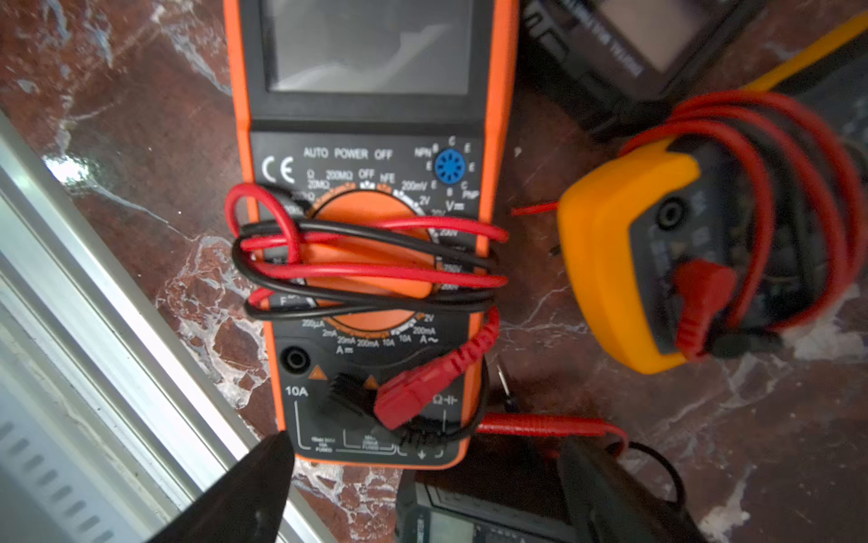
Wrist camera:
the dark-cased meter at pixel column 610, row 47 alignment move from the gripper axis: right 0.056 metres and up 0.103 metres
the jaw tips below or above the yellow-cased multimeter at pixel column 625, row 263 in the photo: below
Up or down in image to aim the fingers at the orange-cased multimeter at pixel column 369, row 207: up
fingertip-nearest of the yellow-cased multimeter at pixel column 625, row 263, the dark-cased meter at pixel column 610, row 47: the yellow-cased multimeter
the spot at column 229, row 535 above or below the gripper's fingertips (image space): below
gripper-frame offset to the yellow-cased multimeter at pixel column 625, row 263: right 0.057 metres, up 0.051 metres and forward 0.017 metres
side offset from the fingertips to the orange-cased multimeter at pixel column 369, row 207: left 0.017 metres
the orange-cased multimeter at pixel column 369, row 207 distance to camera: 0.090 metres
